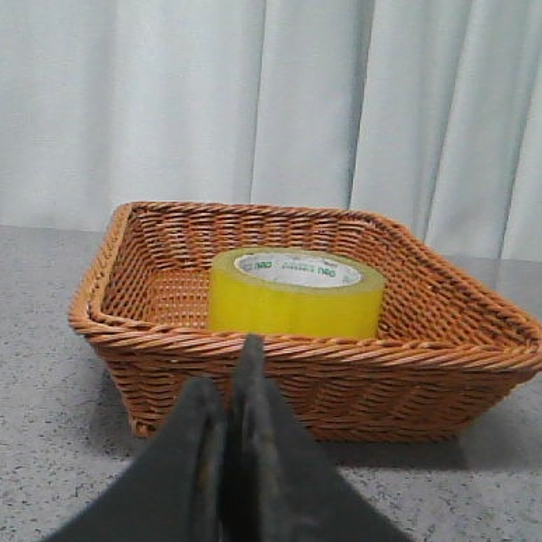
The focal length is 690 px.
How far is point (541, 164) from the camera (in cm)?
79.1
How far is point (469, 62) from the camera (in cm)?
74.9
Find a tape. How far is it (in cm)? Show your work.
Pixel: (268, 289)
Edges: (210, 287), (381, 296)
Apparent size = sqrt((381 - 210)^2 + (296 - 287)^2) = 171 px
Physical size: about 10.3 cm
Depth = focal length * physical size / apparent size = 690 * 10.3 / 171 = 41.6 cm
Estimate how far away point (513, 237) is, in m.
0.82
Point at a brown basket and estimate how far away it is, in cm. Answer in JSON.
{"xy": [476, 362], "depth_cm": 31.2}
